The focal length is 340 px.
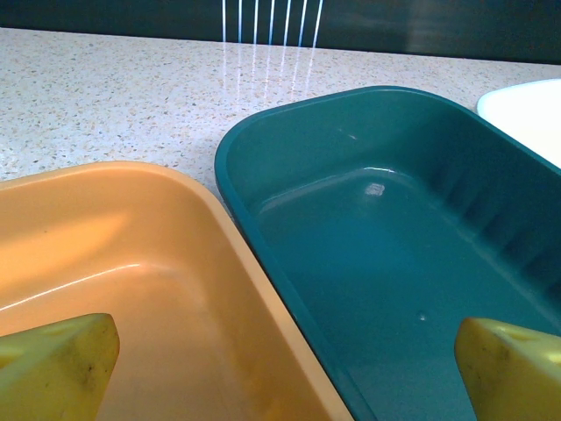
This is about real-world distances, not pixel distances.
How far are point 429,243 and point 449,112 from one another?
8.3 cm

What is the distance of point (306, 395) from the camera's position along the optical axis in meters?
0.103

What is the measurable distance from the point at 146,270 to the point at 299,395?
0.111 metres

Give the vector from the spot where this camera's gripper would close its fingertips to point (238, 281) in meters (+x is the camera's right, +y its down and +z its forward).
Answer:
(-0.017, -0.007, 0.038)

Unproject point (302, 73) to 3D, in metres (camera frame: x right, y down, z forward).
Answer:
(0.024, -0.149, 0.370)

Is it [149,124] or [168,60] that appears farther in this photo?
[168,60]

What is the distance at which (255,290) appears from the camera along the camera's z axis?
118 mm

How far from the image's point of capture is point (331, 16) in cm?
40.1

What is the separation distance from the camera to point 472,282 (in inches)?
7.79

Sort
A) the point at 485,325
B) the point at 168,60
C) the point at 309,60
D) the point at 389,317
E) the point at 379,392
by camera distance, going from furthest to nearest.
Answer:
1. the point at 309,60
2. the point at 168,60
3. the point at 389,317
4. the point at 379,392
5. the point at 485,325

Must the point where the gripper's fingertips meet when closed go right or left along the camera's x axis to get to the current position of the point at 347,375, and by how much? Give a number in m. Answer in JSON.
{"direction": "right", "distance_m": 0.019}

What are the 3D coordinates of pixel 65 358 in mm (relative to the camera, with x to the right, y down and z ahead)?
(-47, 32, 74)

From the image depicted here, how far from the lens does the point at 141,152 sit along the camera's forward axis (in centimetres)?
25.6

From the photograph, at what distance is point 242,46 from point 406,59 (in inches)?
8.05

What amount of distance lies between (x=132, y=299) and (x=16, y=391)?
116 mm

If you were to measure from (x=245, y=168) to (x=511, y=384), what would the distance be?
0.496 ft

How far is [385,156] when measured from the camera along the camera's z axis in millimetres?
249

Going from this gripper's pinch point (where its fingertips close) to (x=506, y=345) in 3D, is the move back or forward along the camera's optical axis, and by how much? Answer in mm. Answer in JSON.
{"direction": "back", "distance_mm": 19}

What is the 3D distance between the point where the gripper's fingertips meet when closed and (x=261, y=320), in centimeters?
2.9

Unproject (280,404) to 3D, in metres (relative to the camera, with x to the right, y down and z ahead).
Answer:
(0.000, 0.072, 0.125)

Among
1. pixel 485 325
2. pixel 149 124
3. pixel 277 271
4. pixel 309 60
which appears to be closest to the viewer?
pixel 485 325

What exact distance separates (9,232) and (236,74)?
26.5 cm

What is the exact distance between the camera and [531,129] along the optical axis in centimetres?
28.9

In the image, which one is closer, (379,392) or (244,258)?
(244,258)

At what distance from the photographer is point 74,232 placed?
0.159 m

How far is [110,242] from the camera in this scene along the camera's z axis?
171mm

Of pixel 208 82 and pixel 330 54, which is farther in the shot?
pixel 330 54
